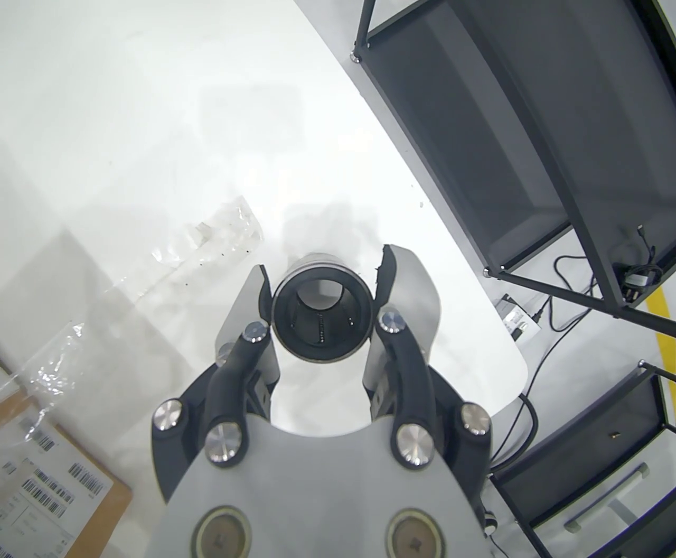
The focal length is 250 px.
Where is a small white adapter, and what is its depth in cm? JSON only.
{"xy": [519, 319], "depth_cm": 78.0}
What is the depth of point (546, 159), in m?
0.388
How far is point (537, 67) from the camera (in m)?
0.331
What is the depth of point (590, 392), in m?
0.898
